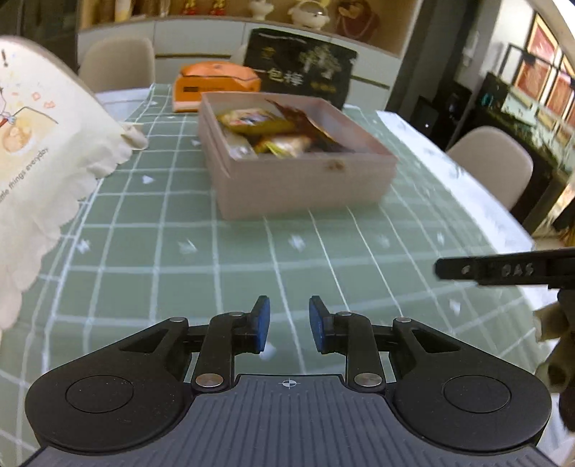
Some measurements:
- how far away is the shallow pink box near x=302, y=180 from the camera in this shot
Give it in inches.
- Somewhere near 10.3 inches.
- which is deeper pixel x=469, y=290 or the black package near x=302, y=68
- The more distant is the black package near x=302, y=68.
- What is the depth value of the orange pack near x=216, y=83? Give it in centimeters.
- It's roughly 40.7 centimeters from the lens.
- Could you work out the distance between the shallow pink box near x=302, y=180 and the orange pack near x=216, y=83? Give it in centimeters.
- They're about 29.5 centimeters apart.
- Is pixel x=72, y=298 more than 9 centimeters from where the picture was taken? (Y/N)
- Y
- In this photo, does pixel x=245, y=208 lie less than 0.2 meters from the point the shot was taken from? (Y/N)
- N
